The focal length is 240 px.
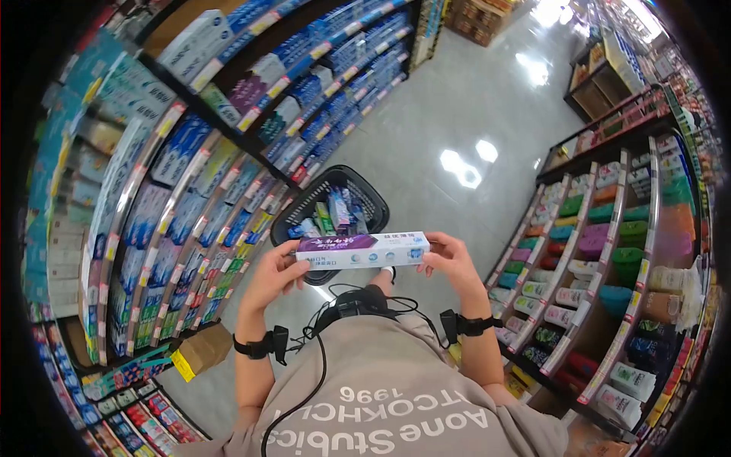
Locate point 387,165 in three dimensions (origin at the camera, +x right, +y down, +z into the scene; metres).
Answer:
(0.084, -0.451, 1.518)

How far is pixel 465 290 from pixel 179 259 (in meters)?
1.037

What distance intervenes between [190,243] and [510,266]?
1672 mm

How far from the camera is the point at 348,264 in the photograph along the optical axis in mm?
375

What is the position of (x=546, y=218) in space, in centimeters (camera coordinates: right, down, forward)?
(107.4, -8.7, 117.3)

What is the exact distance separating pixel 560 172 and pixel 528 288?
3.016 ft

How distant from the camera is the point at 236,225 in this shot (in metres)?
1.041

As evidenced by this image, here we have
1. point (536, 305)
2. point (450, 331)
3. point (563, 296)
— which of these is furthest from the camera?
point (536, 305)

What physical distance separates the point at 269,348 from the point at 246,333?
5.5 cm

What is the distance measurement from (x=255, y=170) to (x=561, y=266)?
1420 mm

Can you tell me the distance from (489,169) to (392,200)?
78.8 centimetres

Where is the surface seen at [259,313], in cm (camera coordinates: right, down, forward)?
(-20.3, 14.1, 35.8)

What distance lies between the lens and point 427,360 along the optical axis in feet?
1.233

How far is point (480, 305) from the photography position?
0.389 meters

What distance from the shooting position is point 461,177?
3693 mm

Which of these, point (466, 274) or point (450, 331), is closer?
point (466, 274)

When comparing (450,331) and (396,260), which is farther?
(450,331)

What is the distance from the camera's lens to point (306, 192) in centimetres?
109.3

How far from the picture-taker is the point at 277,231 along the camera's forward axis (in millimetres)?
1080

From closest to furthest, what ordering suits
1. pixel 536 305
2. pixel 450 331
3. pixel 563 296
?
pixel 450 331 < pixel 563 296 < pixel 536 305

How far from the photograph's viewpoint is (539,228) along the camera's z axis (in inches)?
47.44

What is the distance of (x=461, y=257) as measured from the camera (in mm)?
390
